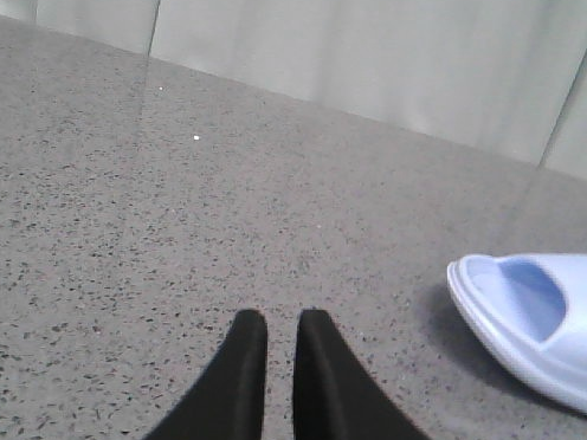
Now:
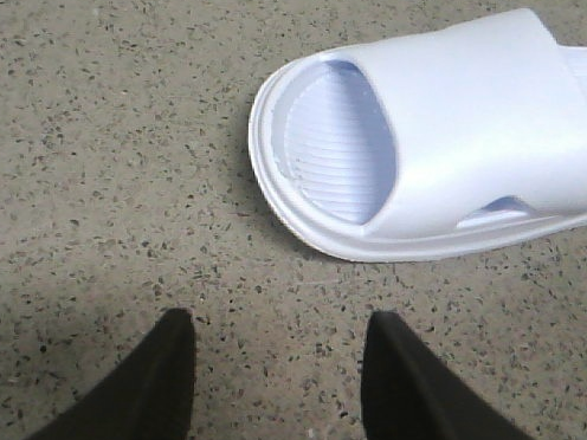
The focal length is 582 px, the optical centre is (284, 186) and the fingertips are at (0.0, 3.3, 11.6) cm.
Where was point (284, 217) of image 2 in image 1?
[477, 318]
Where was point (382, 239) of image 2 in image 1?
[557, 360]
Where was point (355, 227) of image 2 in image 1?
[534, 342]
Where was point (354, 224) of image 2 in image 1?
[532, 339]
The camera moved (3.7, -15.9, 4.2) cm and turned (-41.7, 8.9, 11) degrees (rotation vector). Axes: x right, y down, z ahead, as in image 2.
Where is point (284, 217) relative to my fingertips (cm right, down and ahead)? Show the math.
Match in image 1: (477, 318)
Lens distortion: small
Without the rotation = (477, 318) rotated by (41.7, -8.9, -11) degrees = (375, -167)
Parallax in y = -167 - 217 = -384 px
Pixels from centre = -167 - 186 = -353 px
Depth = (focal length * move down - pixels from centre * move ahead) / parallax = (582 * (-15.9) - (-353) * 4.2) / (-384) = (-9253.8 - (-1482.6)) / (-384) = -7771.2 / (-384) = 20.2 cm
Right of the camera = (x - centre x) * depth / focal length = (284 - 284) * 20.2 / 582 = 0.0 cm
Down from the camera = (y - centre y) * depth / focal length = (217 - 186) * 20.2 / 582 = 1.1 cm
Offset = (right, down, depth) - fingertips = (0.0, 1.1, 20.2) - (0.0, 3.3, 11.6) = (0.0, -2.2, 8.6) cm
Would the fingertips close on that exact spot? no
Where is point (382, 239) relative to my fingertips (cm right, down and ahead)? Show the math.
Match in image 1: (557, 360)
Lens distortion: small
Without the rotation = (557, 360) rotated by (41.7, -8.9, -11) degrees = (454, -133)
Parallax in y = -133 - 239 = -372 px
Pixels from centre = -133 - 186 = -319 px
Depth = (focal length * move down - pixels from centre * move ahead) / parallax = (582 * (-15.9) - (-319) * 4.2) / (-372) = (-9253.8 - (-1339.8)) / (-372) = -7914 / (-372) = 21.3 cm
Right of the camera = (x - centre x) * depth / focal length = (382 - 284) * 21.3 / 582 = 3.6 cm
Down from the camera = (y - centre y) * depth / focal length = (239 - 186) * 21.3 / 582 = 1.9 cm
Offset = (right, down, depth) - fingertips = (3.6, 1.9, 21.3) - (0.0, 3.3, 11.6) = (3.6, -1.4, 9.7) cm
Would the fingertips close on that exact spot? no
